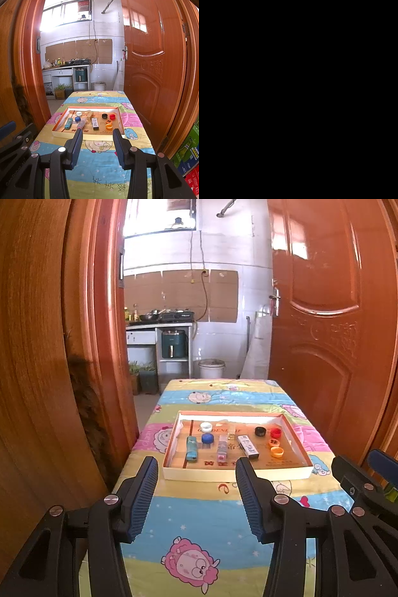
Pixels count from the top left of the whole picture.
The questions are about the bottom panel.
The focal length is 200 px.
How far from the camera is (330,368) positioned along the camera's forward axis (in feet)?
2.381

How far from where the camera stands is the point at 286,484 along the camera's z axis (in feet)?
1.089

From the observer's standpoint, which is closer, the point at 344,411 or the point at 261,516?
the point at 261,516

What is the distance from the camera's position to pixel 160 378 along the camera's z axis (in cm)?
204.0

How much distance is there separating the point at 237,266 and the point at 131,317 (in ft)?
4.677

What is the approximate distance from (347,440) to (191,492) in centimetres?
71.2

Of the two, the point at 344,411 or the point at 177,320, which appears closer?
the point at 344,411

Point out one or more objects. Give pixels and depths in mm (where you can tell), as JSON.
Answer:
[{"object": "desk", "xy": [201, 513], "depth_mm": 281}, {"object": "shallow box tray", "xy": [233, 474]}]

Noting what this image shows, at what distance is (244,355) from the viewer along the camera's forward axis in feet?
7.673

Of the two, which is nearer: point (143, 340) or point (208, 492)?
point (208, 492)

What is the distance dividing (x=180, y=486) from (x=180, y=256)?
8.005ft

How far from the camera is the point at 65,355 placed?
224mm

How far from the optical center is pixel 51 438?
0.191m

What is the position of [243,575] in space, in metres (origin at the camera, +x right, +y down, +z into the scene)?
(0.060, 0.237, 0.177)

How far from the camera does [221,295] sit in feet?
6.820

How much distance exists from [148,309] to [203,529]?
2377 millimetres

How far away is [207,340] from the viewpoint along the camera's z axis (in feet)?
7.480

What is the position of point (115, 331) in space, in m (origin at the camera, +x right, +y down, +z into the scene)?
(-0.164, -0.134, 0.350)
